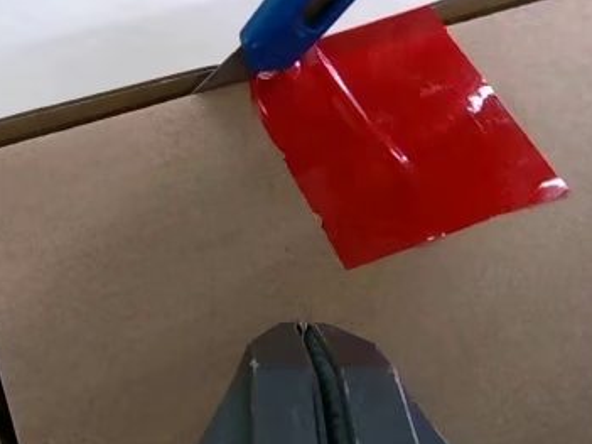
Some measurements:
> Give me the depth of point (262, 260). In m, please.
~0.107 metres
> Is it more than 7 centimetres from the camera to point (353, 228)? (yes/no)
yes
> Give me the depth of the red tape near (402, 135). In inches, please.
~4.8 inches
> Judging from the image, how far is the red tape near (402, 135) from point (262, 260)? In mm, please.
~36 millimetres
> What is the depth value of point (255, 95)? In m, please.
~0.124 metres
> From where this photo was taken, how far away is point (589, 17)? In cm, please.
~14.1 centimetres
